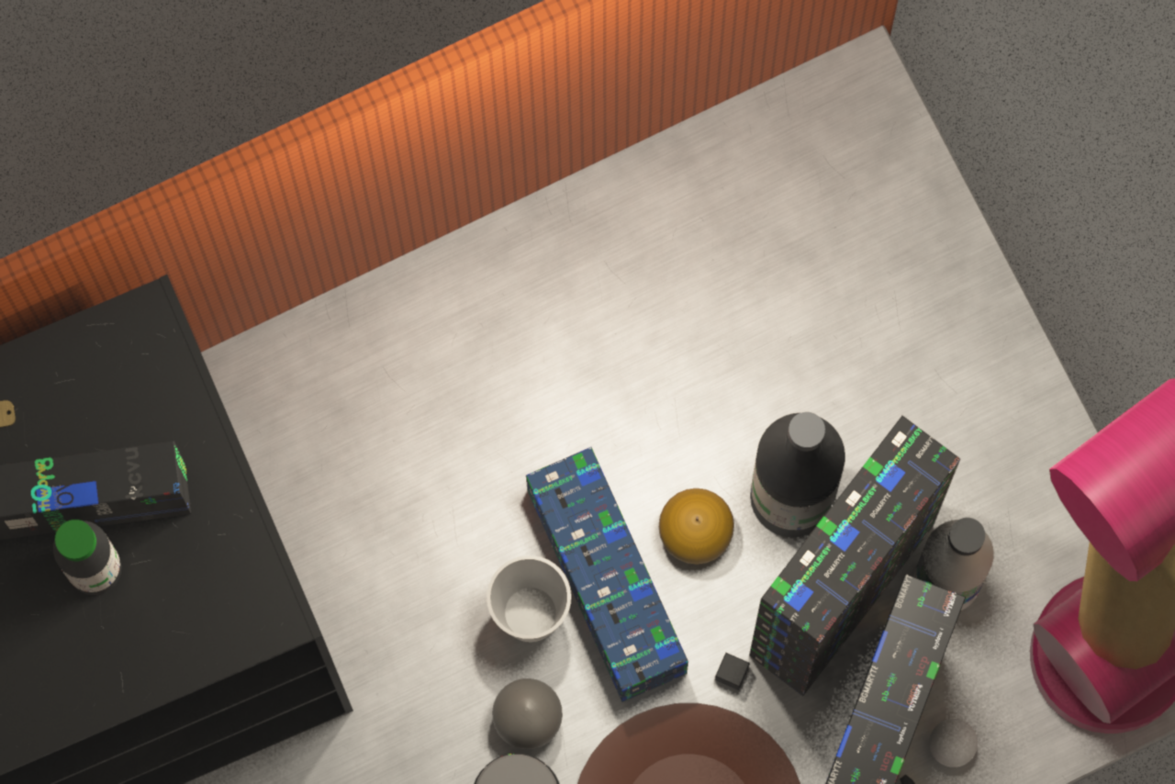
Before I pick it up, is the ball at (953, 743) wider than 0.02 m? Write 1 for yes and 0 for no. 1
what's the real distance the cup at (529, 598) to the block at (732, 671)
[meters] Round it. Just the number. 0.2
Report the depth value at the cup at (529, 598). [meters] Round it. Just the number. 4.0
